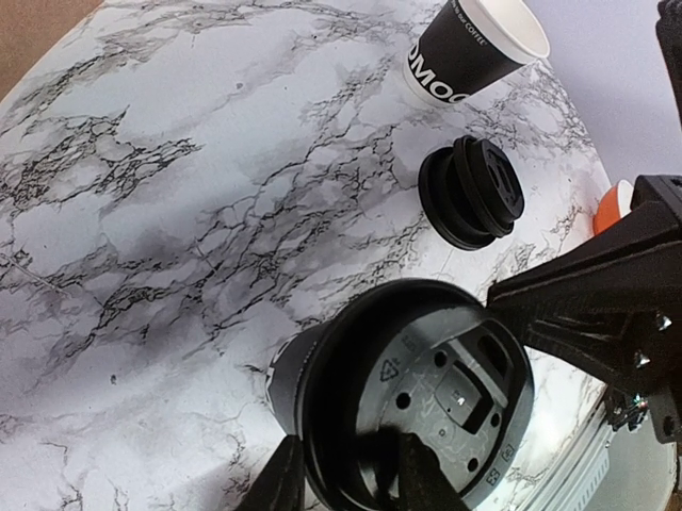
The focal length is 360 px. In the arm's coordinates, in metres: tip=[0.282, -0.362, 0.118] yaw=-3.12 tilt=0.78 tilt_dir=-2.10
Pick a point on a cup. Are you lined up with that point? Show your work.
Cup: pixel (476, 42)
Spot straight below the gripper: (350, 449)
Offset right in the image ≈ 0.119 m
Offset up in the image ≈ 0.230 m
Image right, in the arm's axes = (cos(yaw), sin(yaw)) = (cos(-3.12), sin(-3.12)) = (-1.000, -0.022)
Image up, in the arm's axes = (-sin(yaw), cos(yaw)) = (0.022, -1.000)
Move = offset right · image right + offset up · image up = 0.119 · (-1.000, -0.022) + 0.230 · (0.022, -1.000) = (-0.114, -0.233) m
Target = tip + move = (0.282, -0.362) + (-0.114, -0.233) = (0.168, -0.595) m
Distance to move = √((-0.114)² + (-0.233)²) = 0.259 m
Lined up (within 0.02 m)? 0.259 ≥ 0.02, so no
